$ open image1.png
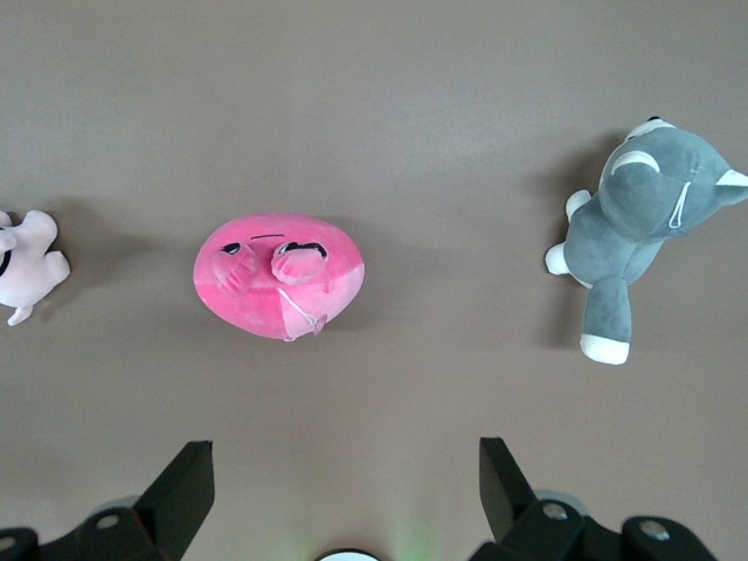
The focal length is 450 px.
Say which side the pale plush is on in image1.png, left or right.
left

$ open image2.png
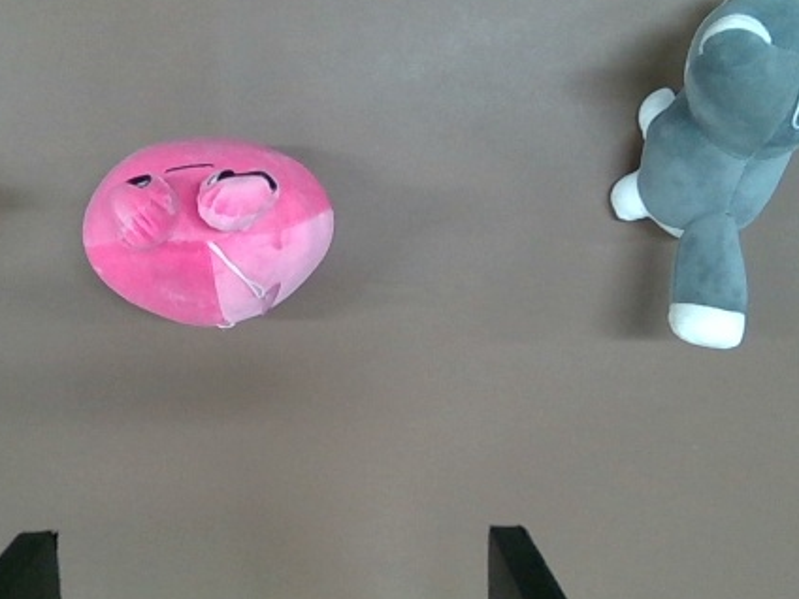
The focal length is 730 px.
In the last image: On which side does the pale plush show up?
right

